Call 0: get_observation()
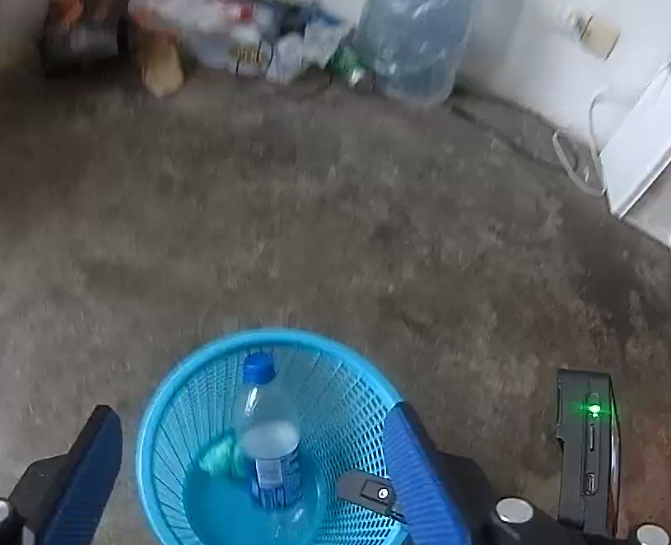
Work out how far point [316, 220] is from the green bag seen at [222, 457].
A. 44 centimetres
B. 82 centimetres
A.
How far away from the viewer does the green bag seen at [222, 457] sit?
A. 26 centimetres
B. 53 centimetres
B.
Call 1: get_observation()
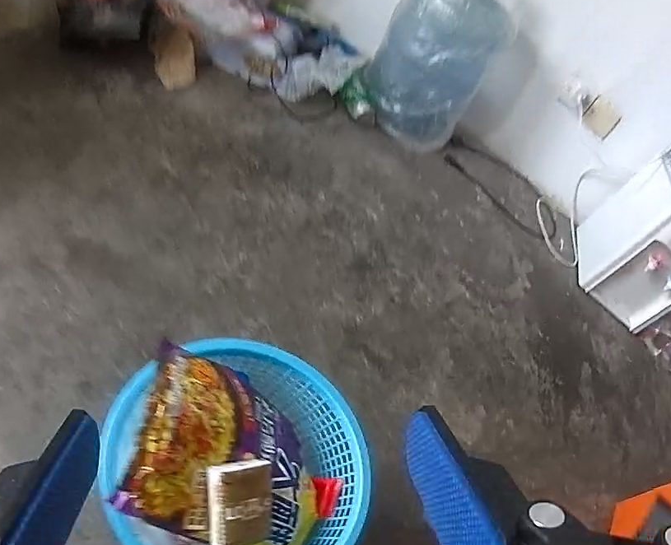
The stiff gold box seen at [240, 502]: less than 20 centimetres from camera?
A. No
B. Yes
A.
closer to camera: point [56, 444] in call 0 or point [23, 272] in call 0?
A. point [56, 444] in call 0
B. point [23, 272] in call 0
A.
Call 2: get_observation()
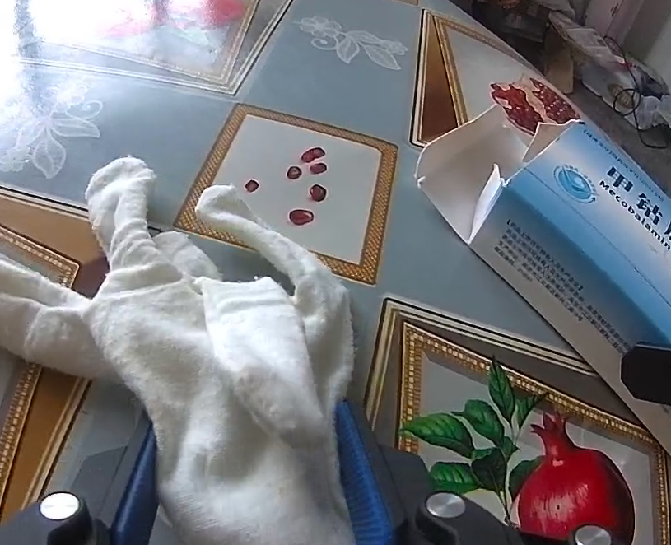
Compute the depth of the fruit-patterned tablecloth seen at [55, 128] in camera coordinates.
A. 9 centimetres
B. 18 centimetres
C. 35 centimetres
B.
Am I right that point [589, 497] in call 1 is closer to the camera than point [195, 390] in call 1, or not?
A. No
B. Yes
A.
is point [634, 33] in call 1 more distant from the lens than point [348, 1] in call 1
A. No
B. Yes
A.
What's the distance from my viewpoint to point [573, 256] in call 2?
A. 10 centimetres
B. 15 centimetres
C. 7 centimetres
B.
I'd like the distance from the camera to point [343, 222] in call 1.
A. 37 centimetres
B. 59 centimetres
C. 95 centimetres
C.
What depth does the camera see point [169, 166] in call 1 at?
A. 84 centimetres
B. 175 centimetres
A.
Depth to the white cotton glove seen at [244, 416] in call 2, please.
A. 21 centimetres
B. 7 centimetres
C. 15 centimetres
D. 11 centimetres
D.
